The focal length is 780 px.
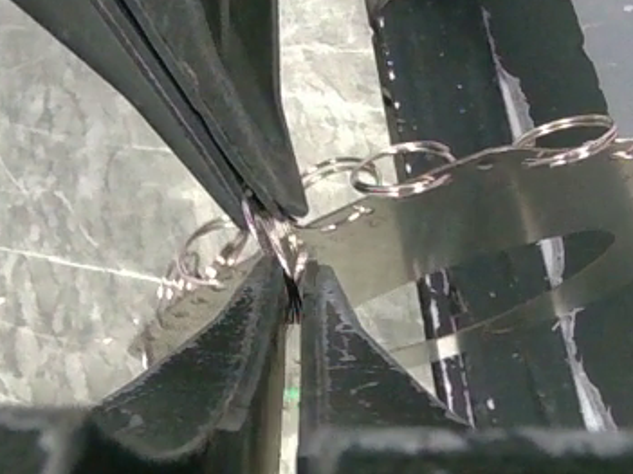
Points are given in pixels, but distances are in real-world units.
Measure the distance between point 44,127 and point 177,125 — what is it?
34.5 centimetres

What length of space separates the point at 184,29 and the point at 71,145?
1.108ft

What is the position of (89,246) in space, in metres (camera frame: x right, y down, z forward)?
(-0.125, 0.004, 0.433)

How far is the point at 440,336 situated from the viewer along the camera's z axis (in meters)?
0.39

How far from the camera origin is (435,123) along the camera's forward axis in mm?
429

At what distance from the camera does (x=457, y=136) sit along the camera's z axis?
425mm

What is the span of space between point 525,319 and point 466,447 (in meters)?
0.36

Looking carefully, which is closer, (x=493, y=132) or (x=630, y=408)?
(x=630, y=408)

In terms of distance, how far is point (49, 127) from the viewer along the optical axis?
1.530ft

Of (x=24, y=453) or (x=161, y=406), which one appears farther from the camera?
(x=161, y=406)

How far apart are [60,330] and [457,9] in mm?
288

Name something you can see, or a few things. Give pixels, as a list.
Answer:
- keyring (480,211)

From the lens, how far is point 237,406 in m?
0.08

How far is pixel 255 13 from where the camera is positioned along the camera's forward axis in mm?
174

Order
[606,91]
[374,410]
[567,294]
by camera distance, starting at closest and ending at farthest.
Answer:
[374,410], [567,294], [606,91]

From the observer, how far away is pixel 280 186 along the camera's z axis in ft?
0.53

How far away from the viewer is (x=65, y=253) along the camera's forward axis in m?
0.43

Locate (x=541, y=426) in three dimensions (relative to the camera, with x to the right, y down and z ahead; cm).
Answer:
(10.5, 8.7, 36.4)
